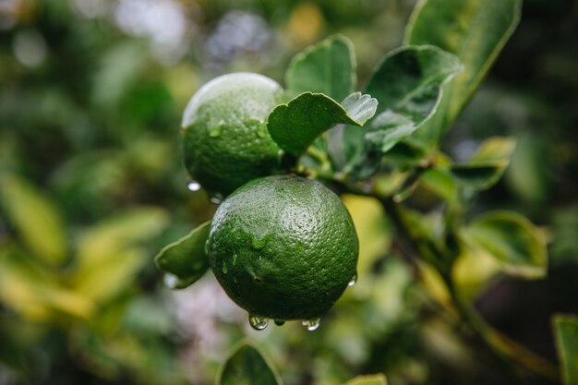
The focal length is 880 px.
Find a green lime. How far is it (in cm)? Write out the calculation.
Location: (283, 249)
Edges: (234, 192), (331, 305)
Apparent size = √((331 − 234)² + (305 − 192)²) = 149 px
Actual size ≈ 4.9 cm
Distance = focal length × actual size / apparent size = 880 × 4.9 / 149 = 28.9 cm
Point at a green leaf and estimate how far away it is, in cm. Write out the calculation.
Location: (401, 101)
Edges: (354, 169), (437, 48)
Apparent size = √((437 − 354)² + (169 − 48)²) = 147 px
Actual size ≈ 5.4 cm
Distance = focal length × actual size / apparent size = 880 × 5.4 / 147 = 32.3 cm
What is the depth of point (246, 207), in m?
0.291
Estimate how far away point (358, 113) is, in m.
0.281
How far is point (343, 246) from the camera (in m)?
0.297
